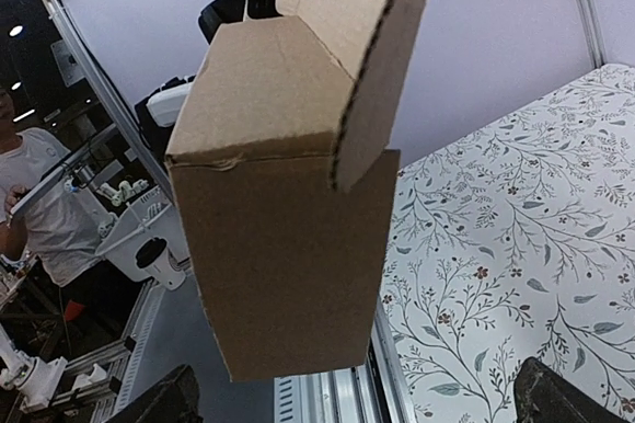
> How far does the box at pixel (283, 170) sit to either side of the jaws (mm)?
15 left
> What distance along the pointing axis separates the jaws from the box (mm)? Number only.
9
